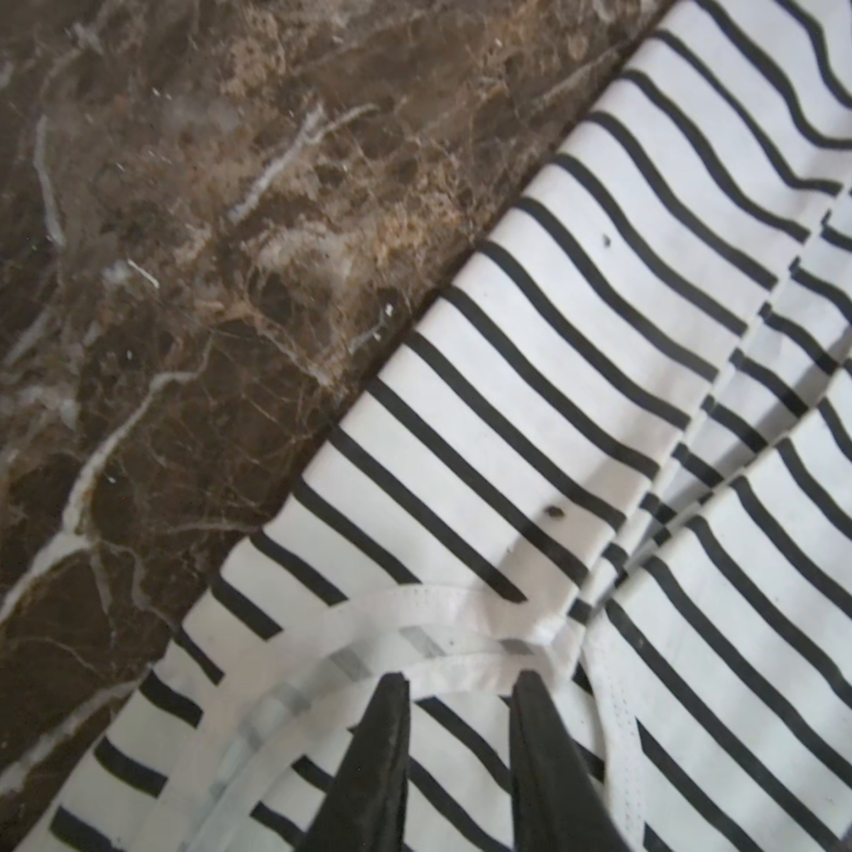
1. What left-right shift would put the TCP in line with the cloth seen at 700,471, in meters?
Right 0.080 meters.
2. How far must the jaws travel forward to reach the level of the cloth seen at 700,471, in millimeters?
73 millimeters.
